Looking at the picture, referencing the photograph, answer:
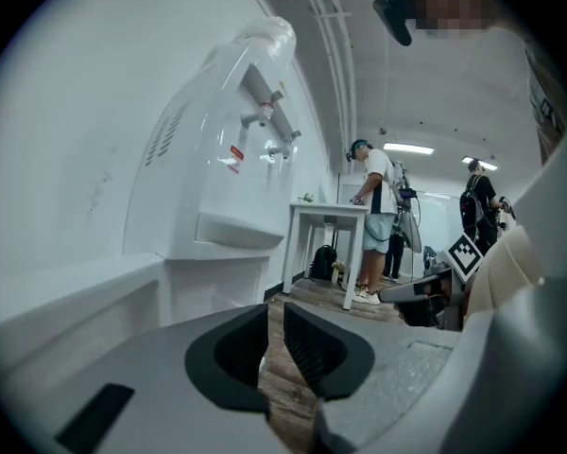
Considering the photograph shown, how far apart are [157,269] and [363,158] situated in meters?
1.65

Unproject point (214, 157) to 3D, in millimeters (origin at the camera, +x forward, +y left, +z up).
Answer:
(182, 100, 102)

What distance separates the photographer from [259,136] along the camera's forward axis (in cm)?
28.5

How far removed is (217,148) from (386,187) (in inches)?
51.60

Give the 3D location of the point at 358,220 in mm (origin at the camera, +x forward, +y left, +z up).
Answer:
(999, -560, 47)

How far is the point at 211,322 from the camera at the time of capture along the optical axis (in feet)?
0.23

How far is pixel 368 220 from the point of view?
1116 mm

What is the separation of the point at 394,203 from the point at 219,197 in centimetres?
132.5

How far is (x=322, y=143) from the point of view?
2.40 m

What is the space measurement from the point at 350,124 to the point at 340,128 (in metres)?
0.20

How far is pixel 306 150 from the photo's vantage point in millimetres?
1524

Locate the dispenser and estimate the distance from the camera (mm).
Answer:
(231,158), 219 mm

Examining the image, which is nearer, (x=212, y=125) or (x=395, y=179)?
(x=212, y=125)

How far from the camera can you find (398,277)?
2381 mm

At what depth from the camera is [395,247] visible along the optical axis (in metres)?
2.35

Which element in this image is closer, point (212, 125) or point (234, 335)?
point (234, 335)

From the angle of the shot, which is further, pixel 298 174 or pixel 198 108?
pixel 298 174

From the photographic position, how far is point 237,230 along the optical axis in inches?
7.24
